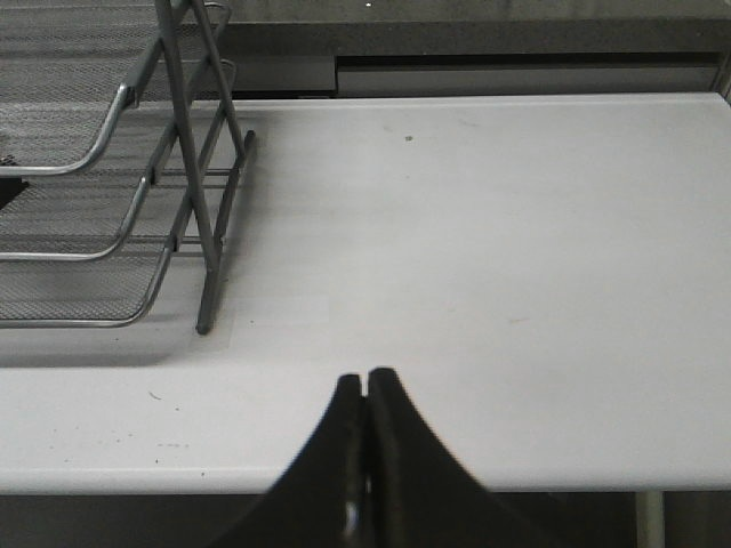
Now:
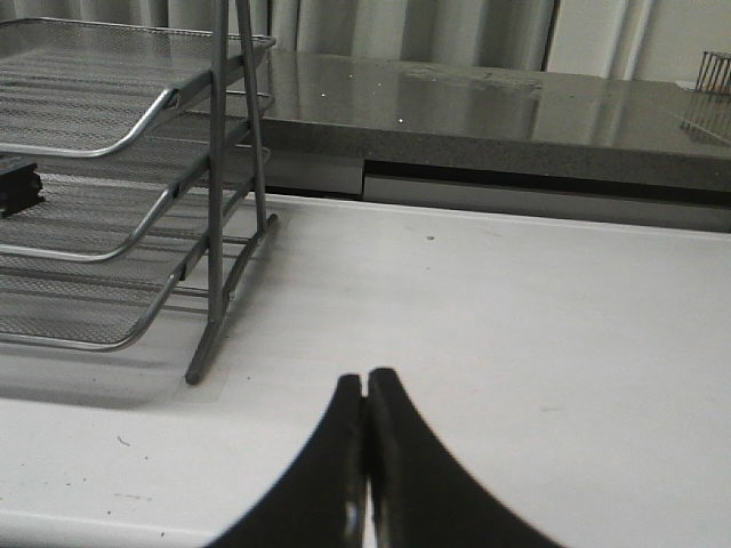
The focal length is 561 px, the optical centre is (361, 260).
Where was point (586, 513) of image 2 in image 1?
[543, 415]
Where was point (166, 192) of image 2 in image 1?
[143, 180]
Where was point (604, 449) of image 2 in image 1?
[563, 354]
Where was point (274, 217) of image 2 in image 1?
[251, 134]
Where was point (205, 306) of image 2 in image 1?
[200, 250]
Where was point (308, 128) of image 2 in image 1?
[272, 29]
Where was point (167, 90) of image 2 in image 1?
[123, 86]
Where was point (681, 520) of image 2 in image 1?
[622, 413]
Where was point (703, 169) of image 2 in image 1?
[684, 32]
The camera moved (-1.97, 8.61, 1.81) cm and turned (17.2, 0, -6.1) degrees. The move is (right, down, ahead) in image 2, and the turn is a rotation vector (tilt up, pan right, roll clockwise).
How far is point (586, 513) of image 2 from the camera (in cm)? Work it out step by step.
Same point in image 1: (543, 415)
Lens distortion: small
Without the rotation = (543, 415) rotated by (-17.2, 0, 6.1) degrees = (540, 642)
Parallax in y = 642 - 513 = 129 px
Pixels from centre = 642 - 260 = 382 px
Depth = (focal length · move down - pixels from centre · move ahead) / parallax = (561 · 8.61 - 382 · 1.81) / 129 = (4830.21 - 691.42) / 129 = 4138.79 / 129 = 32.1 cm
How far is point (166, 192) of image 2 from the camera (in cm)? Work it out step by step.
Same point in image 1: (143, 180)
Lens distortion: small
Without the rotation = (143, 180) rotated by (-17.2, 0, 6.1) degrees = (144, 327)
Parallax in y = 327 - 192 = 135 px
Pixels from centre = 327 - 260 = 67 px
Depth = (focal length · move down - pixels from centre · move ahead) / parallax = (561 · 8.61 - 67 · 1.81) / 135 = (4830.21 - 121.27) / 135 = 4708.94 / 135 = 34.9 cm
